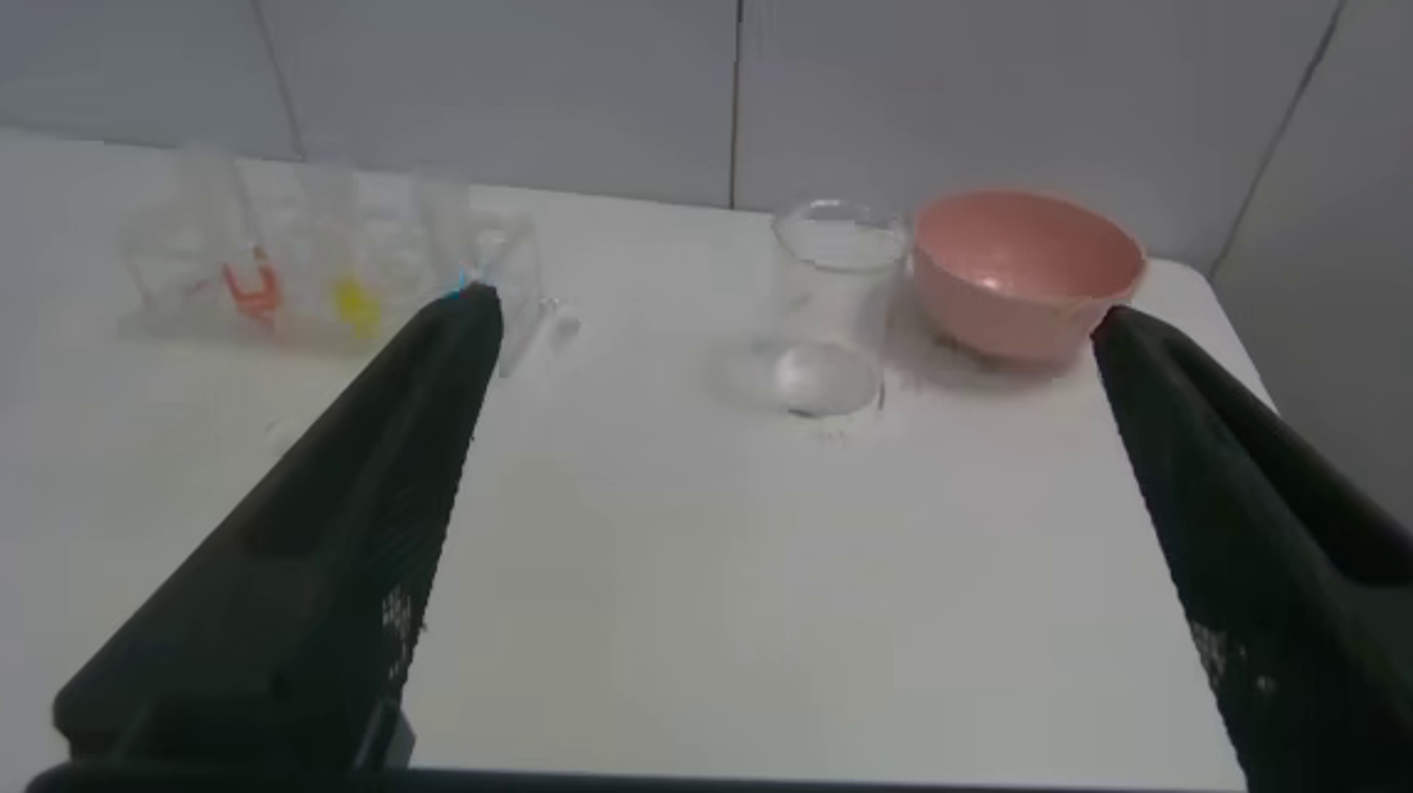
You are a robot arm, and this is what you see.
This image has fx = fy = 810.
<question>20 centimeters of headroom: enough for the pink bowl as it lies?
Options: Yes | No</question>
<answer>Yes</answer>
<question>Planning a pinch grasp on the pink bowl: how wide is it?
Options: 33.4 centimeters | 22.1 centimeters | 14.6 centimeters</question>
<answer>14.6 centimeters</answer>
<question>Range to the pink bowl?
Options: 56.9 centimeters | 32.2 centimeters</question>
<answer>56.9 centimeters</answer>
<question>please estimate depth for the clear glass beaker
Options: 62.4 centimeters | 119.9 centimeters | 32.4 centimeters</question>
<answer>62.4 centimeters</answer>
